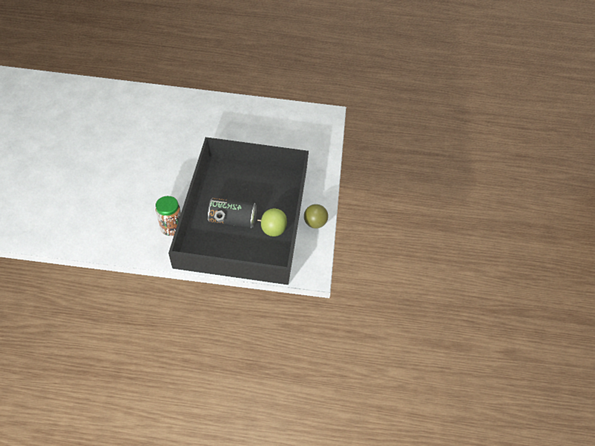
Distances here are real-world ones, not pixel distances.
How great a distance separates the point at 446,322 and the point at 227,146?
1218mm

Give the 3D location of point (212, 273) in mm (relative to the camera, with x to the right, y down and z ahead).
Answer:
(-216, 130, 1381)

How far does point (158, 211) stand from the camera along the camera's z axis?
4.467ft

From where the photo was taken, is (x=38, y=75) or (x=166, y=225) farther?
(x=38, y=75)

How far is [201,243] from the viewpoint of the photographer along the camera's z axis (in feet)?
4.700

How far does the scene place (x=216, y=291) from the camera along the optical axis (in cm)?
224.7

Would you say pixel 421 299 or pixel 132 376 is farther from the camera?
pixel 421 299

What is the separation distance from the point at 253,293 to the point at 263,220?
89.1cm

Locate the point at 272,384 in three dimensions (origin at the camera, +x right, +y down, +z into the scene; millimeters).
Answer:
(-93, 605, 2032)

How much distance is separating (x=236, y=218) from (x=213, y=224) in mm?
80

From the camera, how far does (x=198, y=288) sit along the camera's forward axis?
2.248m

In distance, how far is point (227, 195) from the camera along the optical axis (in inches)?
60.24

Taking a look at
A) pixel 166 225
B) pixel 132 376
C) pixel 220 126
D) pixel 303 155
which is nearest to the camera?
pixel 166 225

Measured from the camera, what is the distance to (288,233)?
146.8 centimetres

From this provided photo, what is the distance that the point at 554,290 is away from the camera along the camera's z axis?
7.684 feet

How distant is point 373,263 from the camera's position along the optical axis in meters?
2.369

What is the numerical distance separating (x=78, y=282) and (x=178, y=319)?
45.4 cm
